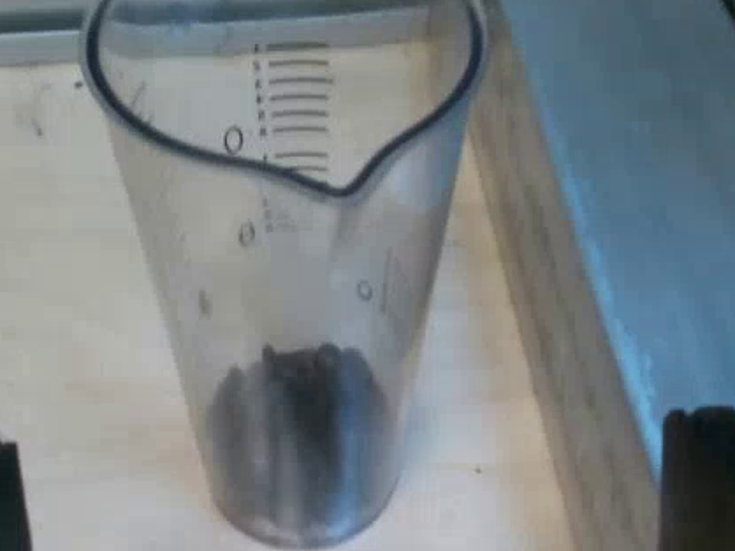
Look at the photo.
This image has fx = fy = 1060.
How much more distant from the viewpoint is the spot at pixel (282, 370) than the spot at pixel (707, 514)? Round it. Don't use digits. five centimetres
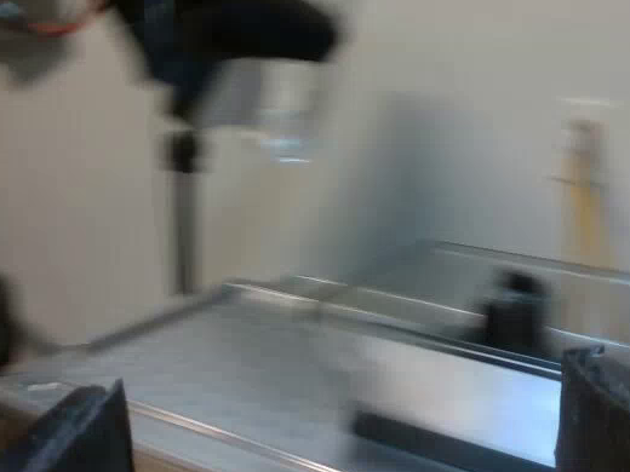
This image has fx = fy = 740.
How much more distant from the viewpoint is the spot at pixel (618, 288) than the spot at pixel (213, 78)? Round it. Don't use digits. nine centimetres
